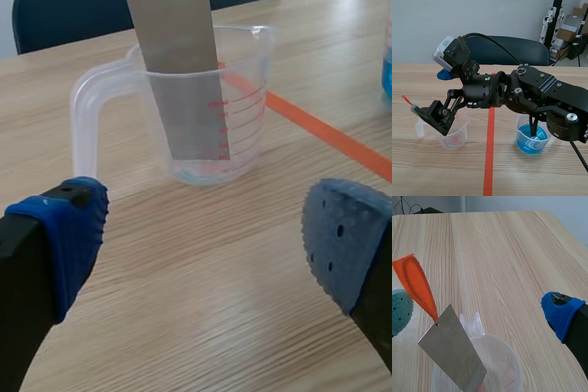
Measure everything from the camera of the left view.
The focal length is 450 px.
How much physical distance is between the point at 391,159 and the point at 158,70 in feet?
0.587

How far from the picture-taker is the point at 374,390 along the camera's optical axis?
18.4cm

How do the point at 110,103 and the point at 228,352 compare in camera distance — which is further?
the point at 110,103

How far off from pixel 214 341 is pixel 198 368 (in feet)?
0.053

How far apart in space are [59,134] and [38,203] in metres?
0.295

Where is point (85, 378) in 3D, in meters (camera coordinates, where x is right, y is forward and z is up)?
(-0.049, 0.192, -0.081)

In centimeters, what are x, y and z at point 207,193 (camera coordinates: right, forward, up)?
(0.7, 30.3, 0.1)

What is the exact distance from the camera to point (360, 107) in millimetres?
392

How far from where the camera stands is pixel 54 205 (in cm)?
11.0

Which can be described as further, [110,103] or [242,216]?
[110,103]

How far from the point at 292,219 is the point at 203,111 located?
0.084m

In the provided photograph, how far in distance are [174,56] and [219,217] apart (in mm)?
100

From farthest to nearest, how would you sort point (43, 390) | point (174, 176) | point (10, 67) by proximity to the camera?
point (10, 67) > point (174, 176) > point (43, 390)

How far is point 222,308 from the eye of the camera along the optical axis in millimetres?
222

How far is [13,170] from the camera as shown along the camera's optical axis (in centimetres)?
34.3

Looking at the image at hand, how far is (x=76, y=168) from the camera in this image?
0.948 ft

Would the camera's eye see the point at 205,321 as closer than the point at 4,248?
No

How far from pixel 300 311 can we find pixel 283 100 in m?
0.243

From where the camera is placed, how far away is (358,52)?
499 millimetres

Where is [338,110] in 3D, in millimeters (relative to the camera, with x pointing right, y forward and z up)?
(120, 391, 73)

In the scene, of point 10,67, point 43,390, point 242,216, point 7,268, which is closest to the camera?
point 7,268

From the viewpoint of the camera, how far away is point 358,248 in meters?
0.116

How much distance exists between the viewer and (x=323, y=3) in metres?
0.677
